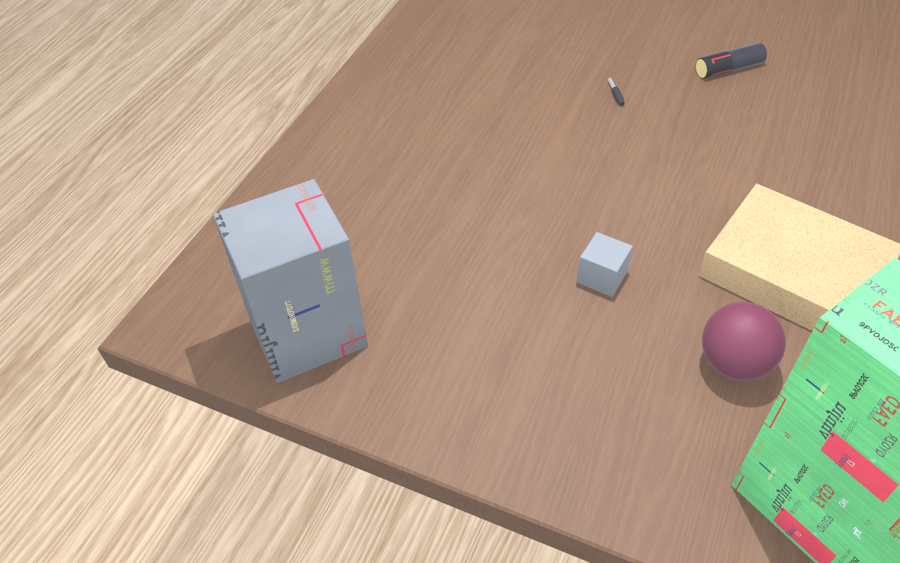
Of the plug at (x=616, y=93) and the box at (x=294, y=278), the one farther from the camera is the plug.
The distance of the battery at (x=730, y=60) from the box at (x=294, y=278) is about 53cm.
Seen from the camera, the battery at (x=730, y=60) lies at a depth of 82cm.
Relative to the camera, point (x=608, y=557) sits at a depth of 52cm.
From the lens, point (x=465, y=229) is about 70cm away.
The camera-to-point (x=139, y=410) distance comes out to 149cm.
